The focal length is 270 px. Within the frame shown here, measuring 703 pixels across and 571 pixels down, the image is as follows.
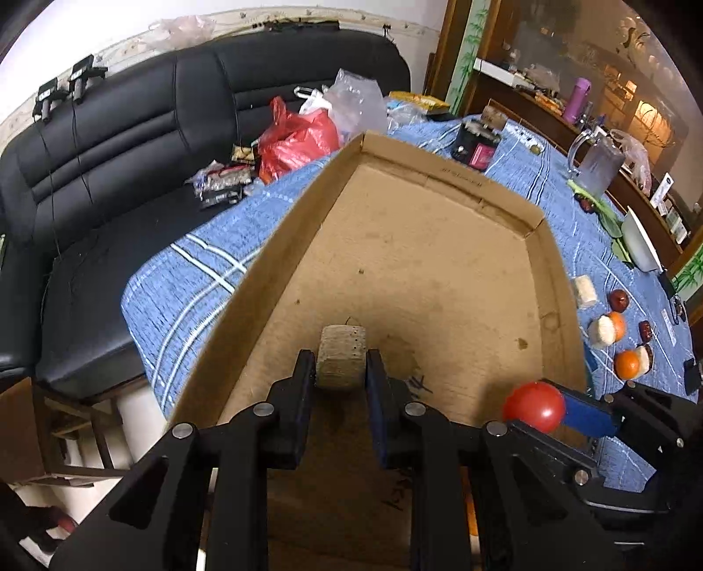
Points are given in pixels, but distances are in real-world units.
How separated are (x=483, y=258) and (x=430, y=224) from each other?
52 millimetres

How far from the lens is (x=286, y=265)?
0.15 m

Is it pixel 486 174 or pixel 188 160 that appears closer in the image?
pixel 486 174

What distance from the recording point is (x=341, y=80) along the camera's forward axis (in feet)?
1.82

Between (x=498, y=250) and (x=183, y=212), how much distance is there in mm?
789

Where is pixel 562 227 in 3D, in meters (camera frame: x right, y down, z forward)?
(0.302, -0.081, 0.266)

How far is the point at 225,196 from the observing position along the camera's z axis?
0.67m

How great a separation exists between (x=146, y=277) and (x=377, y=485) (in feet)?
0.64

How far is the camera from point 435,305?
0.16 m

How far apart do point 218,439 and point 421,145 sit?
1.150 feet

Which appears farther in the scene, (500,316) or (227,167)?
(227,167)

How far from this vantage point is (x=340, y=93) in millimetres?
589

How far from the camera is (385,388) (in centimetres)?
9.1

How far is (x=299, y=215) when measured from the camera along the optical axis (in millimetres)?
154

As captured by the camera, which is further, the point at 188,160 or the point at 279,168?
the point at 188,160

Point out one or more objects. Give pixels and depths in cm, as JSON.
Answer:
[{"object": "pale round chunk", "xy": [342, 352], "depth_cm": 10.7}, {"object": "blue cloth", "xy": [185, 281], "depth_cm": 15.1}]

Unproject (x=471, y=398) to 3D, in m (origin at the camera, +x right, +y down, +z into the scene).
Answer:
(0.076, 0.063, 0.132)

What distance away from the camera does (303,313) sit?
0.15 meters
